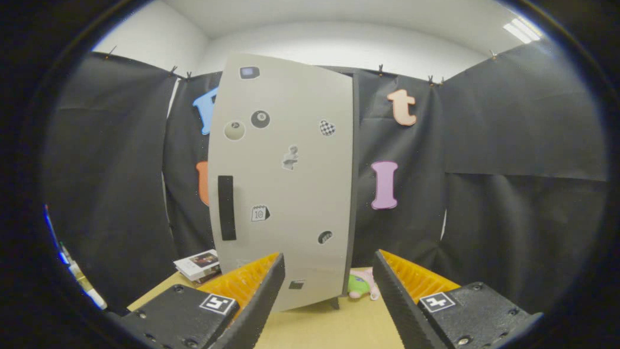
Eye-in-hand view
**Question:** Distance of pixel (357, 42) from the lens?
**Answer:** Roughly 110.7 centimeters from the viewpoint.

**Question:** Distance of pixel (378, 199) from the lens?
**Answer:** Roughly 107.2 centimeters from the viewpoint.

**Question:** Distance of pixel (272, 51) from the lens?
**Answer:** Roughly 111.0 centimeters from the viewpoint.

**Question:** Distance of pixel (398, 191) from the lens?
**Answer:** Roughly 107.3 centimeters from the viewpoint.

